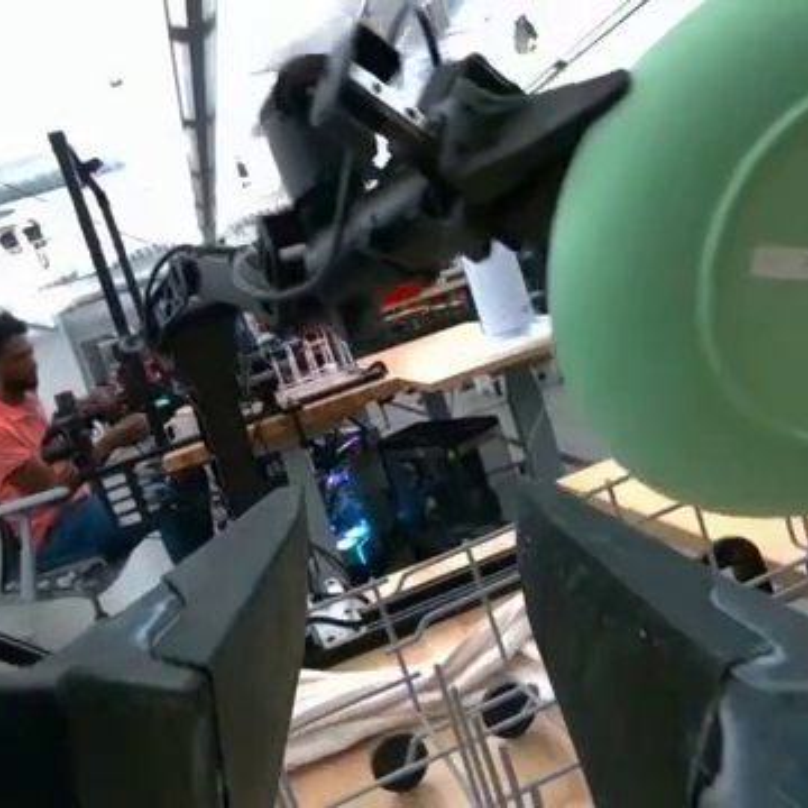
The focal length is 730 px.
Taken left-right from the claw, the green plate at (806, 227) is located 167mm to the right.
The along-axis distance from the fingertips to the green plate works out to 188mm.
